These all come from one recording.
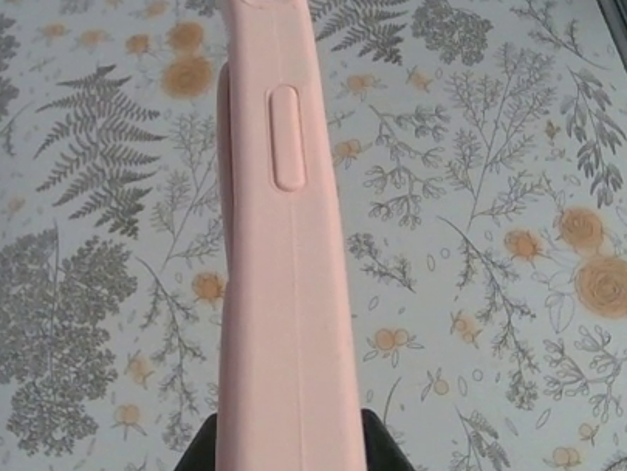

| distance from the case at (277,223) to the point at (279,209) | 0.2 centimeters. |
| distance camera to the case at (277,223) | 7.1 centimeters. |
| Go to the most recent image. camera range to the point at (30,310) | 44.2 centimeters. |
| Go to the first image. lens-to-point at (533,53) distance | 49.5 centimeters. |
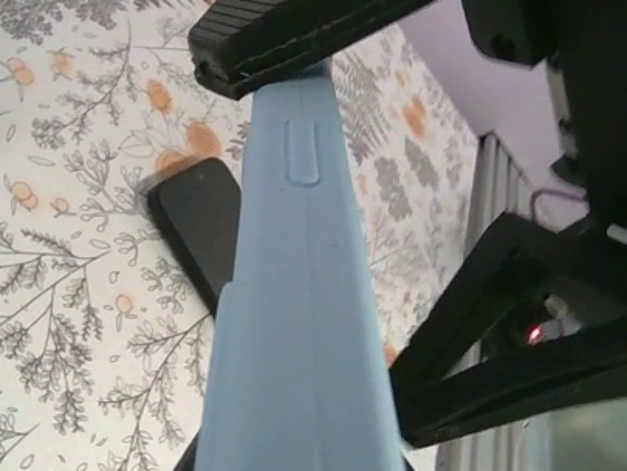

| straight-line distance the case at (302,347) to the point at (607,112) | 12.8 centimeters. |
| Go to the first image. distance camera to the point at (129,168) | 48.1 centimeters. |
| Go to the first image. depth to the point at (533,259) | 43.1 centimeters. |
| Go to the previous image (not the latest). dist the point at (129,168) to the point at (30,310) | 12.1 centimeters. |
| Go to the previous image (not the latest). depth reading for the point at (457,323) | 41.8 centimeters. |
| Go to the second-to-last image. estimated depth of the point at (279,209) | 7.2 centimeters. |
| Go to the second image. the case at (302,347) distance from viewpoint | 5.5 centimeters. |
